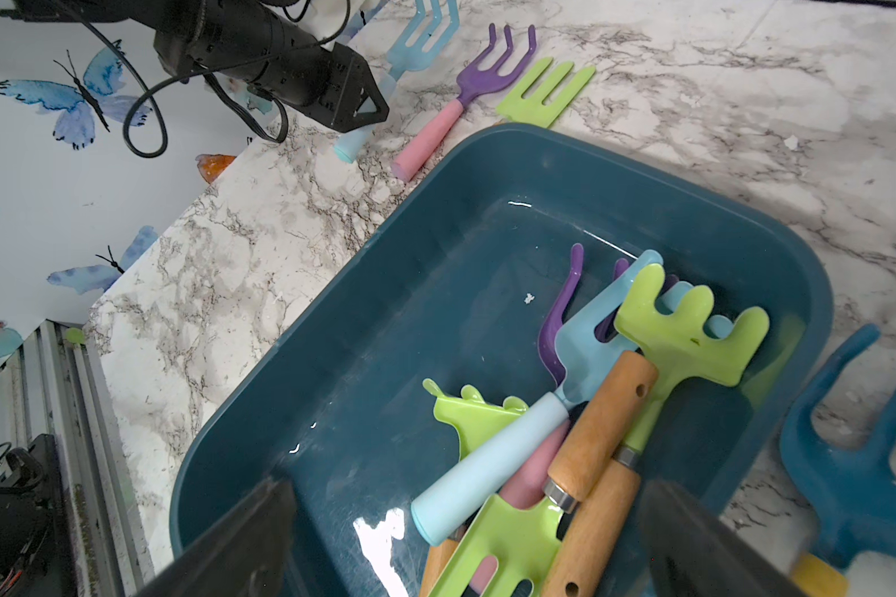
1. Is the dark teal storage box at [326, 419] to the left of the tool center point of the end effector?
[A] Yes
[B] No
A
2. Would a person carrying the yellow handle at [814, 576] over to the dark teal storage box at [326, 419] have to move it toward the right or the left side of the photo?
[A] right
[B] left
B
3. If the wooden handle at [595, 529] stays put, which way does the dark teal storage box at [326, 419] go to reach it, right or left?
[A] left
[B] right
B
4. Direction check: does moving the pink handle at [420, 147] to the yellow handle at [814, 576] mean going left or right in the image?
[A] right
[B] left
A
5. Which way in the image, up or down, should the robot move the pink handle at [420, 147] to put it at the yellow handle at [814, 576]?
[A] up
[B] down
B
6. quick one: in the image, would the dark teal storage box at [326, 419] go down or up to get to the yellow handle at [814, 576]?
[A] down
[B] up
A
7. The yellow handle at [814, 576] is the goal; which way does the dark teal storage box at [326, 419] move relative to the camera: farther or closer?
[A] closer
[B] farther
A
